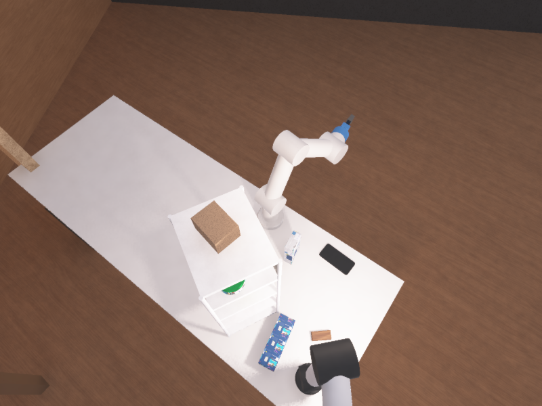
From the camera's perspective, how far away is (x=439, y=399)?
6.938ft

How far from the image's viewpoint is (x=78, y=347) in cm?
227.3

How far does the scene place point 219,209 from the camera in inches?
36.61

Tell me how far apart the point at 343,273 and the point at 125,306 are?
1.629 meters

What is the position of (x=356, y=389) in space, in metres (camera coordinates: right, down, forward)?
(0.534, 1.164, 2.144)

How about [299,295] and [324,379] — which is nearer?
[324,379]

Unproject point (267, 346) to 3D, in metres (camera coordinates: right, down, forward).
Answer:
(-0.015, 0.569, 1.366)

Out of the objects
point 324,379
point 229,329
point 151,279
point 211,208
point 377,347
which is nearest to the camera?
point 324,379

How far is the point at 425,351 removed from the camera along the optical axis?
2.248 m

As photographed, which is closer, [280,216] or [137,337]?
[280,216]

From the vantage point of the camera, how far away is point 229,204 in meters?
1.014

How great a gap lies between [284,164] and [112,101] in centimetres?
135.6

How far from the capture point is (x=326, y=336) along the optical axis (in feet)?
4.677

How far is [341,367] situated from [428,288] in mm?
1968

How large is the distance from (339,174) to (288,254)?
157.7 cm

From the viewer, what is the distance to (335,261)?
160.0 cm

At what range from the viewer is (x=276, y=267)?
1.531 m
